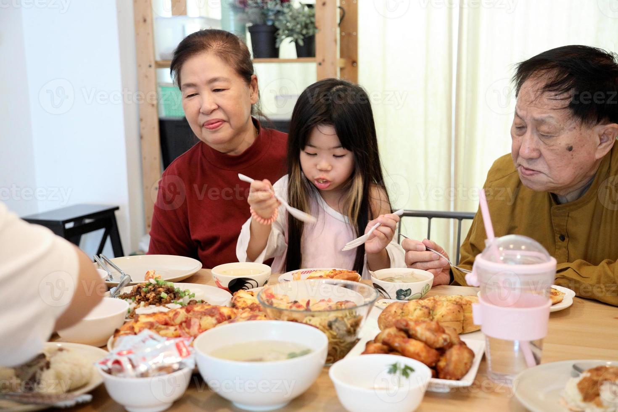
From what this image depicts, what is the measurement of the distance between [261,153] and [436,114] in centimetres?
155

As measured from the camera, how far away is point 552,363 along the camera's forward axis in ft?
2.87

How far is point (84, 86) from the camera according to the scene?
344 cm

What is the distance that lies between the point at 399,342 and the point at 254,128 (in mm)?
1474

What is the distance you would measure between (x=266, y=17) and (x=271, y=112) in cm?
57

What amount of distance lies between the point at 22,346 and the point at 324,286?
53cm

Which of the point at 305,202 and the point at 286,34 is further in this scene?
the point at 286,34

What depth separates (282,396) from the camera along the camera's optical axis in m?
0.79

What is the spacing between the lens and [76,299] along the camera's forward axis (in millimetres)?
814

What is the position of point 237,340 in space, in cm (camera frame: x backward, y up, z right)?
(-88, -21, -11)

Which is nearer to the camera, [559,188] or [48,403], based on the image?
[48,403]

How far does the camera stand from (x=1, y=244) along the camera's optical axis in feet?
2.16

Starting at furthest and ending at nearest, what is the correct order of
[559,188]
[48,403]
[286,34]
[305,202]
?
1. [286,34]
2. [305,202]
3. [559,188]
4. [48,403]

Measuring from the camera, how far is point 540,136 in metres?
1.42

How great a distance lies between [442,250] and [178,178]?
110cm

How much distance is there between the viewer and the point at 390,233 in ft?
4.83

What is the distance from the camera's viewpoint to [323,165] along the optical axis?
1.65 meters

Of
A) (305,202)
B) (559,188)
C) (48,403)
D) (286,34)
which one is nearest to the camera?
(48,403)

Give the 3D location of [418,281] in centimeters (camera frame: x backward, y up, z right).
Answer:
(-129, -17, 25)

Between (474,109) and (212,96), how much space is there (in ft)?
6.14

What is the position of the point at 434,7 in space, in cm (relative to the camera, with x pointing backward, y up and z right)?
(-323, 114, 72)

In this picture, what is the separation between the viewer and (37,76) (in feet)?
11.6

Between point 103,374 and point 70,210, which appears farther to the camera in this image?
point 70,210
